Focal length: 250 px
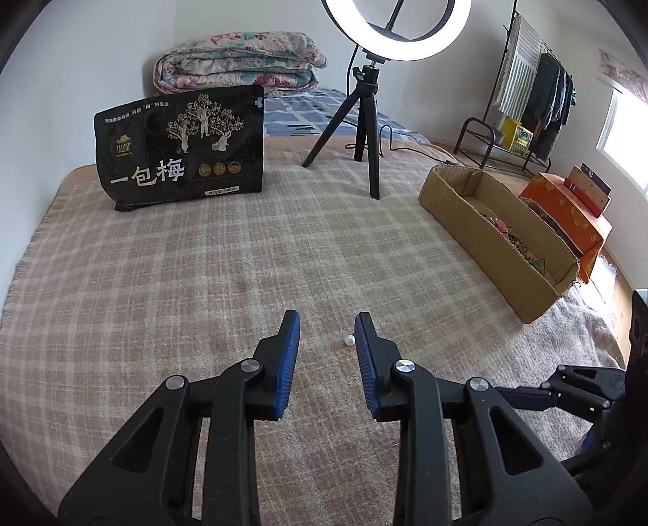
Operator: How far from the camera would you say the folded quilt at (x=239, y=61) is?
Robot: 0.75m
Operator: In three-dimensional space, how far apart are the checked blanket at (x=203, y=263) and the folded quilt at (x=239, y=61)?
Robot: 0.99m
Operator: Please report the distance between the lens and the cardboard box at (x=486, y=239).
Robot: 0.26m
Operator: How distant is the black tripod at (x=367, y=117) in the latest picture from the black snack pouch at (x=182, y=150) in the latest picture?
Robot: 0.26m
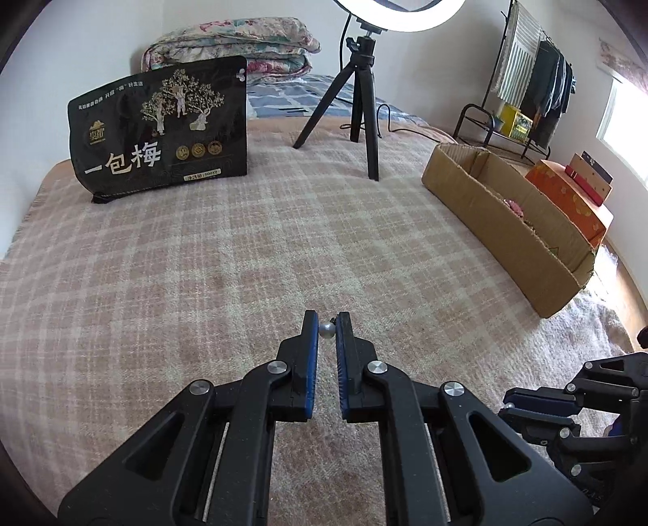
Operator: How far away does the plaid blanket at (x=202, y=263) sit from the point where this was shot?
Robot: 0.19m
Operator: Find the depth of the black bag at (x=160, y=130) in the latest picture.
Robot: 0.21m
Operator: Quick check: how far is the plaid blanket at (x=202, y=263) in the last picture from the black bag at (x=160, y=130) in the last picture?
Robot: 0.17m
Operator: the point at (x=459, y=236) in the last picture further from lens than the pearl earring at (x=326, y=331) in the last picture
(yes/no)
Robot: Yes
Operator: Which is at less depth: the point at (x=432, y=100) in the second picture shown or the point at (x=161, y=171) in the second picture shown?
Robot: The point at (x=161, y=171) in the second picture shown
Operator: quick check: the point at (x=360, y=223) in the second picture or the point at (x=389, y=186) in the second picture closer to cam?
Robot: The point at (x=360, y=223) in the second picture
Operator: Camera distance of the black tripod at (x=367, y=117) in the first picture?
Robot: 0.33m
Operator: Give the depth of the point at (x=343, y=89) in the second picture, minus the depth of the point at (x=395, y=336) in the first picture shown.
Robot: 0.74m
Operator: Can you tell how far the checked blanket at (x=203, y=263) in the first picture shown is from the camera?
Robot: 0.23m
